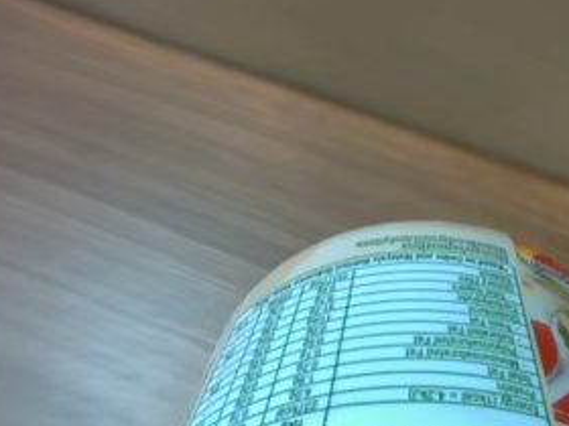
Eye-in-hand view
Query: Depth estimate for the spot at column 387, row 412, please.
Result: 2.5 in.
Query: Relative to the camera, is pixel column 297, row 216 farther off than pixel column 399, row 410? Return a boolean.
Result: True
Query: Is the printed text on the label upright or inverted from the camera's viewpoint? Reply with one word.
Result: Inverted
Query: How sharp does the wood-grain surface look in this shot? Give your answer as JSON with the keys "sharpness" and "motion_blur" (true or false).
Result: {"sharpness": "blurry", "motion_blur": true}
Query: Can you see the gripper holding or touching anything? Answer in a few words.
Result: No gripper fingers are visible
Query: Is pixel column 185, row 378 more distant from the camera than 8 in? Return a boolean.
Result: True
